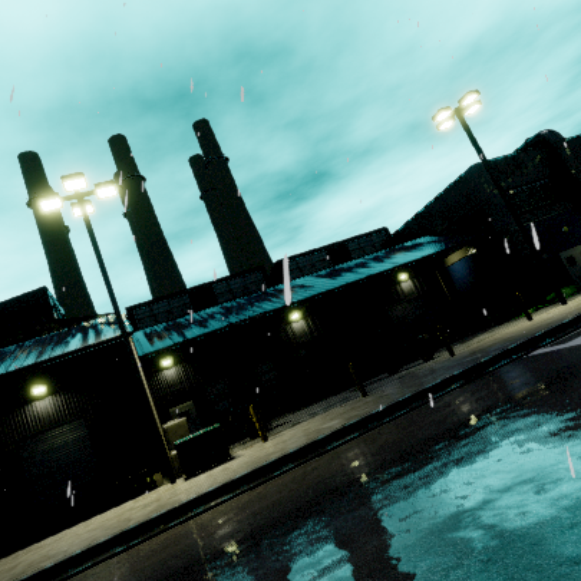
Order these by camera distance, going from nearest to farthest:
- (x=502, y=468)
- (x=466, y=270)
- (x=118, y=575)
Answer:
(x=502, y=468)
(x=118, y=575)
(x=466, y=270)

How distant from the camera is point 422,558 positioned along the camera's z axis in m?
3.68

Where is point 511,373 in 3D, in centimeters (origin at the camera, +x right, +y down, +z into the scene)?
(482, 183, 1027)

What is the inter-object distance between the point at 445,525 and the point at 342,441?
20.2 ft

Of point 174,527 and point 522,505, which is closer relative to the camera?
point 522,505

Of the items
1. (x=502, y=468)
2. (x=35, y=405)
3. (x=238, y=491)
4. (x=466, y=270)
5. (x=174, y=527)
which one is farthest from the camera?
(x=466, y=270)

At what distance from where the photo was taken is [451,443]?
662 centimetres

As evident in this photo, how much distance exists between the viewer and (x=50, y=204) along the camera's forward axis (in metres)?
14.8

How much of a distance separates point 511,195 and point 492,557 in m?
32.5

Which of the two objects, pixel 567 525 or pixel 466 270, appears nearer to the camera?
pixel 567 525

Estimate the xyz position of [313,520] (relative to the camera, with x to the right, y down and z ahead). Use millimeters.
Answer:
(271, 2839, 5737)

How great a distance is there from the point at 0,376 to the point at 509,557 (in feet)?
55.9

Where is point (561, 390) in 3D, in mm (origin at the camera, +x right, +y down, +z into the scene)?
(4048, 1507, 7055)

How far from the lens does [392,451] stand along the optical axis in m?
7.64

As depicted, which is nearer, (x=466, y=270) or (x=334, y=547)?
(x=334, y=547)

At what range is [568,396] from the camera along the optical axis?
6.58 m

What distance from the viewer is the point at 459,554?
3.52 meters

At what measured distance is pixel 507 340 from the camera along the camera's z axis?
14.8 meters

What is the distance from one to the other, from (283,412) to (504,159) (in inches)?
902

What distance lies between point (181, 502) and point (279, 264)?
28108mm

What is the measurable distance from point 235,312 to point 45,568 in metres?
19.6

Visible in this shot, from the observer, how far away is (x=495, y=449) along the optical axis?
220 inches

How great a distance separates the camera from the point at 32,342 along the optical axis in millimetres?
20934
